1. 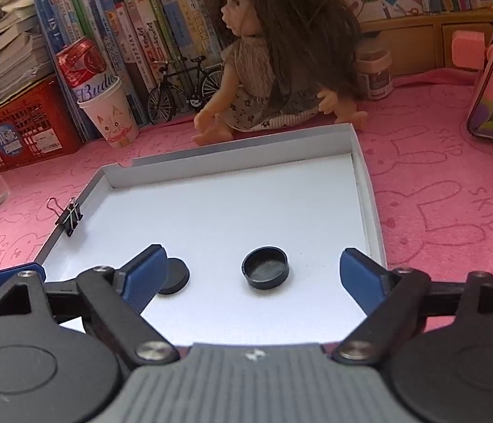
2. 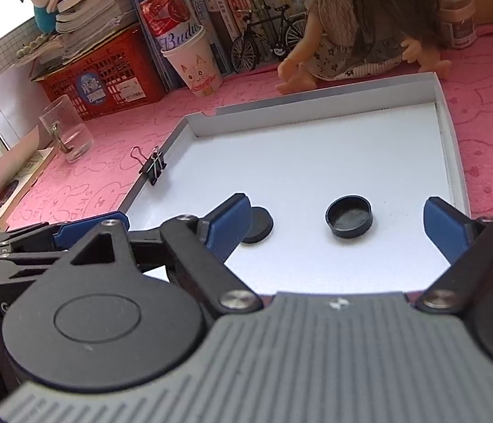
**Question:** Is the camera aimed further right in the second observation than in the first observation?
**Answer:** No.

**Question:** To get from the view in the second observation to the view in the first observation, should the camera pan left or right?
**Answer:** Right.

